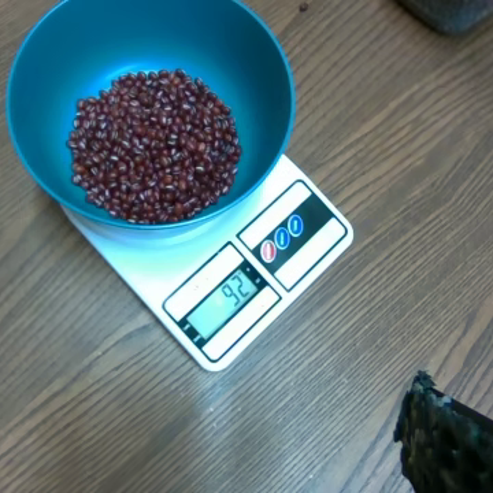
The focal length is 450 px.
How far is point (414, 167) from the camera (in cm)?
36.4
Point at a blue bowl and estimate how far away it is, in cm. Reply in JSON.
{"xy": [99, 40], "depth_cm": 30.1}
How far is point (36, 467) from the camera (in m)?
0.293
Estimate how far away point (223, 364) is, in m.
0.302
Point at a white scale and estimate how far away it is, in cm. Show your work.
Position in the image: (217, 273)
Endpoints: (139, 295), (289, 161)
Apparent size = √((289 − 139)² + (295 − 161)²) = 201 px
Physical size ≈ 14.9 cm
Depth = focal length × physical size / apparent size = 450 × 14.9 / 201 = 33.4 cm
